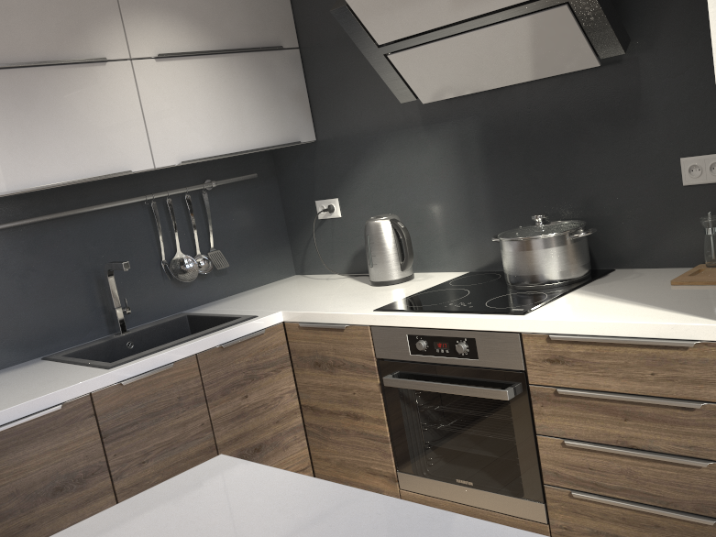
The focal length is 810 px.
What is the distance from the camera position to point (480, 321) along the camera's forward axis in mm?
2396

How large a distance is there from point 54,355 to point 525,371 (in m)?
1.71

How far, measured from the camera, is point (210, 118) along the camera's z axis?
317 cm

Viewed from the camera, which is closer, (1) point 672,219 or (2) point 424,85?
(1) point 672,219

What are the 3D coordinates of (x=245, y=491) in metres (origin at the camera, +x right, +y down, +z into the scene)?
(-0.20, 0.40, 1.43)

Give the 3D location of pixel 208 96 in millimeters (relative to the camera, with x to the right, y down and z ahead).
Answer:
(-582, -668, 3169)

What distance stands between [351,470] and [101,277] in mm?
1231

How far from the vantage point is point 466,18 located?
260cm

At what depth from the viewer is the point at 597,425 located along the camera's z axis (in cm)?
220

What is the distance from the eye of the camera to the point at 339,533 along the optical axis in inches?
47.6

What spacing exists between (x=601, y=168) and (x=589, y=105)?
21 centimetres

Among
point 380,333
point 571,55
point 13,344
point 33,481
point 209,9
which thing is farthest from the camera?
point 209,9

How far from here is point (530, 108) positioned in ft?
9.20

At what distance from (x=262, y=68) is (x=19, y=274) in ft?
4.14

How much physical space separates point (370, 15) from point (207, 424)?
4.94 ft

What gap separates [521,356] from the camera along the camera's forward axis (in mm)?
2327

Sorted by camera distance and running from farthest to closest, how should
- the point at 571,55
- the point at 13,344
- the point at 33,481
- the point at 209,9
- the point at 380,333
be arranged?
the point at 209,9 → the point at 13,344 → the point at 380,333 → the point at 571,55 → the point at 33,481

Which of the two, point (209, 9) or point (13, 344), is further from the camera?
point (209, 9)

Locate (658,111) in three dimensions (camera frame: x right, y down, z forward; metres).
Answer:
(0.91, -0.48, 2.50)

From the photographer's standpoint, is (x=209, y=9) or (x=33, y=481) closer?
(x=33, y=481)

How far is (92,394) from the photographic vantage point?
2.50 meters

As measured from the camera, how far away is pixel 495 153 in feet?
9.65

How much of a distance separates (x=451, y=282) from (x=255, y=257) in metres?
1.11
